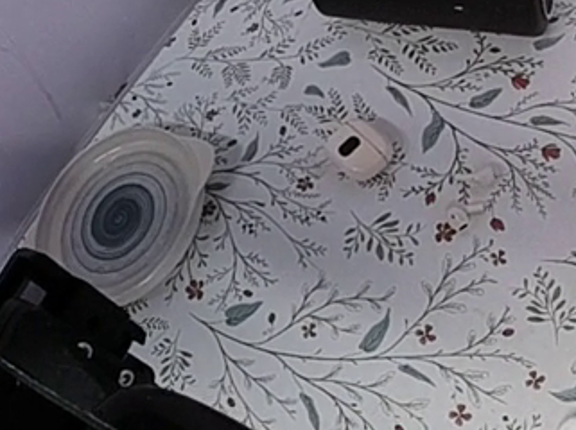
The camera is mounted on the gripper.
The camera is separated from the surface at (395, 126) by 504 mm.
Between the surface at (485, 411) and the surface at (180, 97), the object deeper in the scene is the surface at (180, 97).
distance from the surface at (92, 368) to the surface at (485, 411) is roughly 291 mm
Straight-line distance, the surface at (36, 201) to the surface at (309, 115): 363 mm.
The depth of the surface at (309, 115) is 542 mm.
